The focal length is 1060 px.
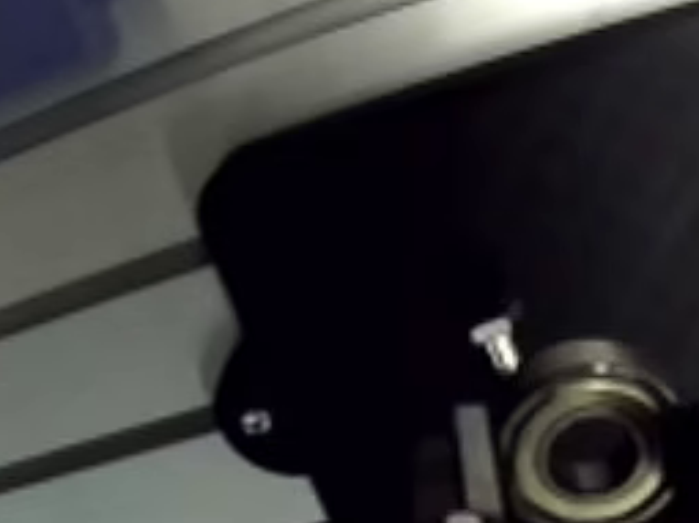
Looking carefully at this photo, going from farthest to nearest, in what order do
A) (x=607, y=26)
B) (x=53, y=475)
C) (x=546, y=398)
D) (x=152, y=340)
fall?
(x=53, y=475) > (x=152, y=340) > (x=607, y=26) > (x=546, y=398)

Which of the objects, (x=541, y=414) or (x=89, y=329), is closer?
(x=541, y=414)

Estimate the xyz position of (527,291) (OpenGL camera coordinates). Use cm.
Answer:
(4.9, -0.8, -28.5)

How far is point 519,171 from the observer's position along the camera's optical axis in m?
0.274

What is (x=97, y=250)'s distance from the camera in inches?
11.63

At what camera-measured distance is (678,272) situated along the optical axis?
0.919 feet

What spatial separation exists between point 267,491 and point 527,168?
129 millimetres

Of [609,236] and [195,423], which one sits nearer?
[609,236]

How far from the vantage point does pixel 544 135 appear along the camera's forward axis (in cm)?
27.0

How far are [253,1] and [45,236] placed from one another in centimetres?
9.1

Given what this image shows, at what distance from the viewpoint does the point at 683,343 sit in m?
0.287

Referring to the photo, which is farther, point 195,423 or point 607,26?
point 195,423

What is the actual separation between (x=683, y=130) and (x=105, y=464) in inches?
7.88

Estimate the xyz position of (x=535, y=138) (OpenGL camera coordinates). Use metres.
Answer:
(0.048, 0.032, -0.270)

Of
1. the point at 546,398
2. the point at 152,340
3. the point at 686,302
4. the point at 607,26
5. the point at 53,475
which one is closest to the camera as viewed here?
the point at 546,398

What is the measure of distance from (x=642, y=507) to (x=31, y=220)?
194 mm

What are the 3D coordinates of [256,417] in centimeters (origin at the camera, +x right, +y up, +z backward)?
(-2.7, -4.5, -30.1)

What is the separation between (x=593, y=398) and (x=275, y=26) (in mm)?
148

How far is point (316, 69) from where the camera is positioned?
273 millimetres

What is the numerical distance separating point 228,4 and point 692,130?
0.125 m

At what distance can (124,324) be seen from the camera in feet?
0.997

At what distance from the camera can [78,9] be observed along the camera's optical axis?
248 millimetres

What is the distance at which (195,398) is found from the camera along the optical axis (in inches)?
12.24
